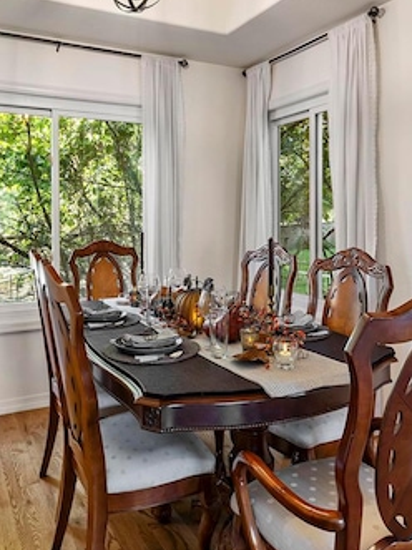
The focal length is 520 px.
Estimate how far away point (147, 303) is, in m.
2.592
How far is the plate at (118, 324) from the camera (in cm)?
236.7
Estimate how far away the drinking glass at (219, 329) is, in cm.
191.3
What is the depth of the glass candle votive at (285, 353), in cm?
174.8
